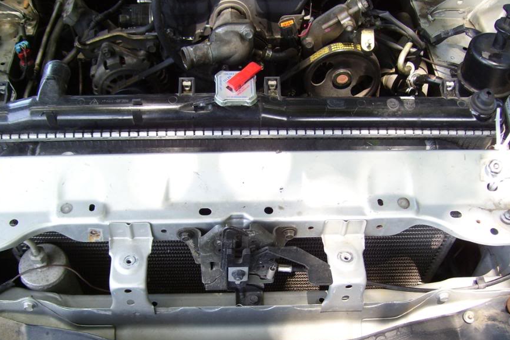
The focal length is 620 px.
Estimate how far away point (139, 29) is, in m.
1.041
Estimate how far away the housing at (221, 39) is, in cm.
94.5
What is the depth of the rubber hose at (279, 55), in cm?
96.5
